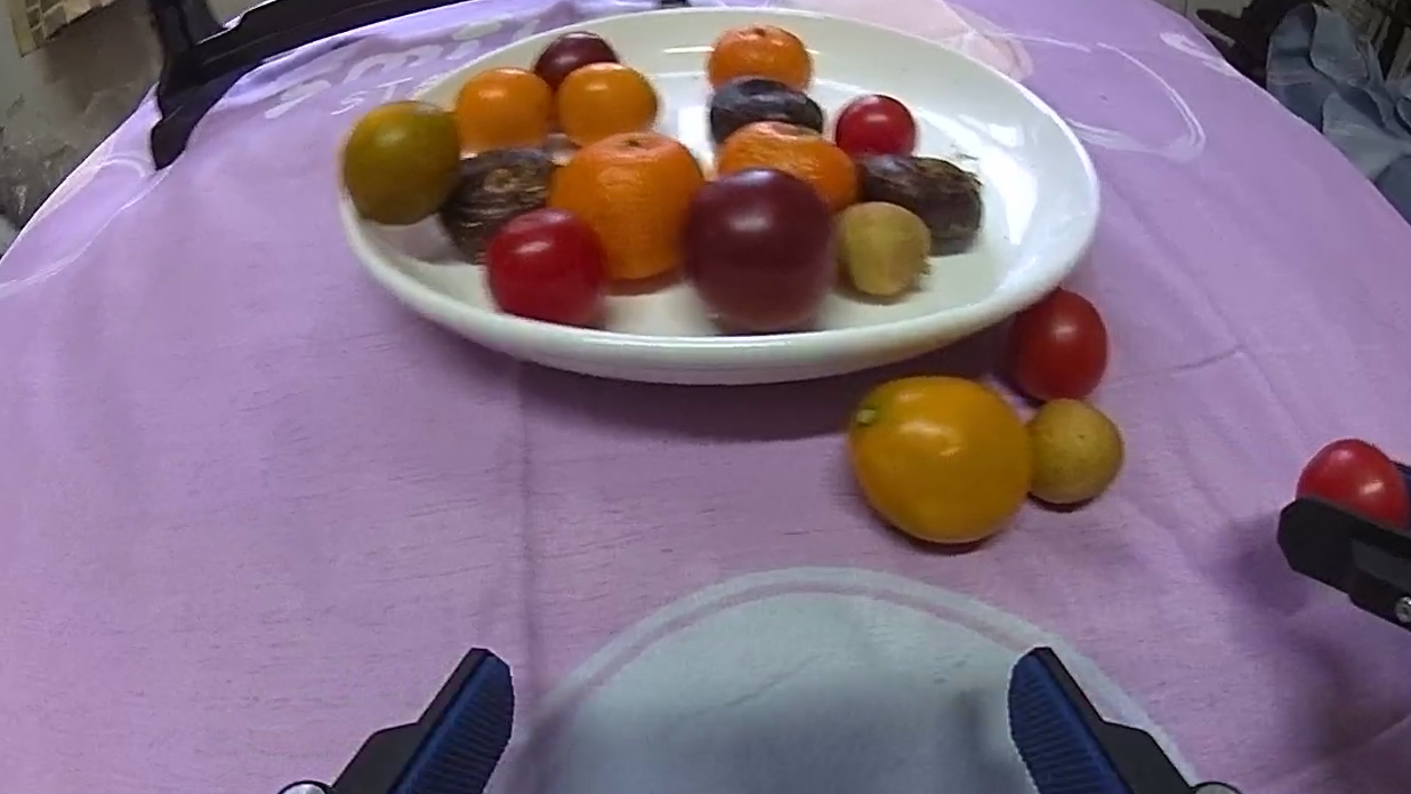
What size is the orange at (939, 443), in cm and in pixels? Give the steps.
Real span ≈ 3.5 cm
Edge pixels: (939, 377), (939, 543)
Apparent span = 543 - 377 = 166 px
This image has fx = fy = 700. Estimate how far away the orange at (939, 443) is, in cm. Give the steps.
Depth = focal length × real span / apparent span = 700 × 3.5 / 166 = 14.8 cm
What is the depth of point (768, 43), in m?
0.248
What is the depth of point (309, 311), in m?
0.200
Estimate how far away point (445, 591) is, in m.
0.146
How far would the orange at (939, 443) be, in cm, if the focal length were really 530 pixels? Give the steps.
Depth = focal length × real span / apparent span = 530 × 3.5 / 166 = 11.2 cm
